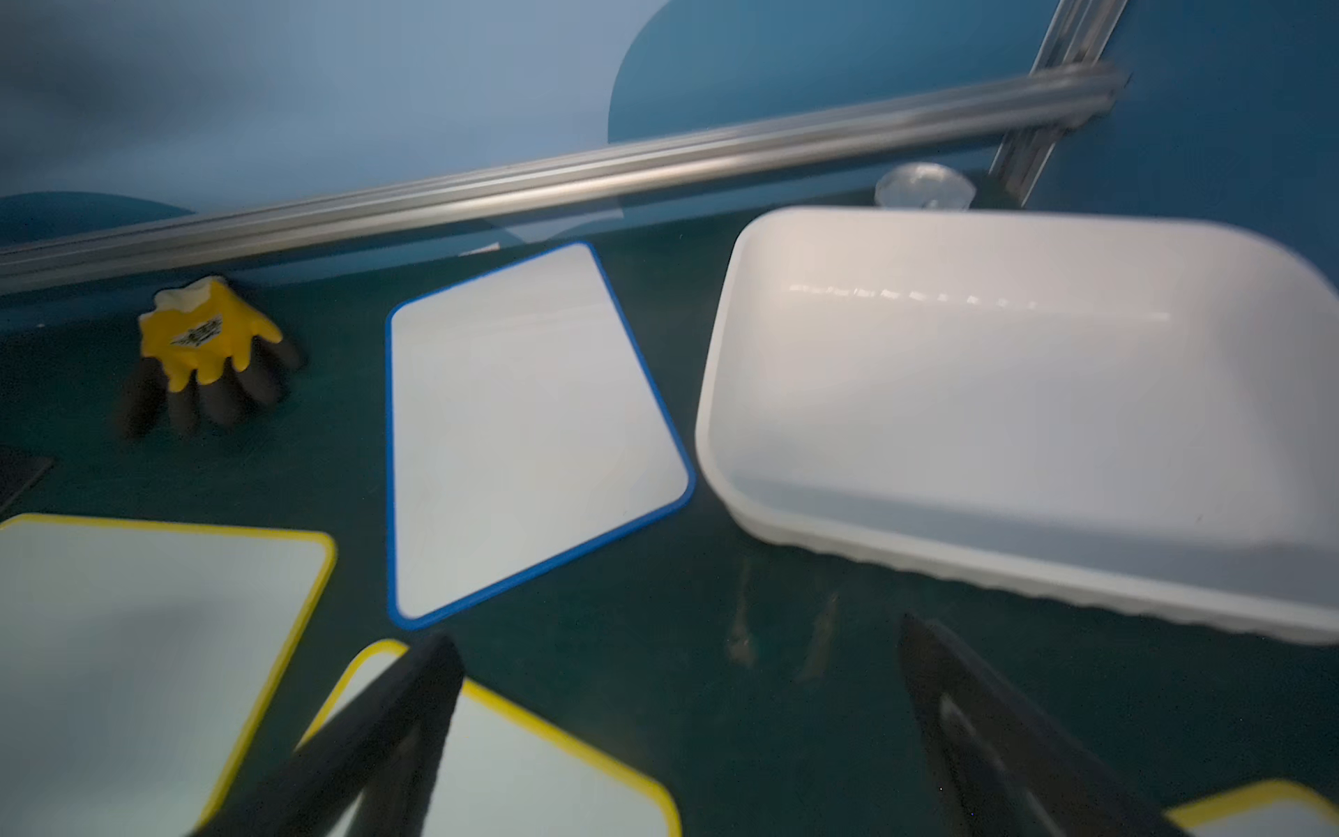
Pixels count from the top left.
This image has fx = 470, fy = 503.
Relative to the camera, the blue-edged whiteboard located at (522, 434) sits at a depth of 37.6 cm.
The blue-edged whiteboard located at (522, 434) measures 22.1 cm across.
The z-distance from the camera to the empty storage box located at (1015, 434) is 32.0 cm.
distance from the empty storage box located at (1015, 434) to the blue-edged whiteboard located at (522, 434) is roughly 35.8 cm
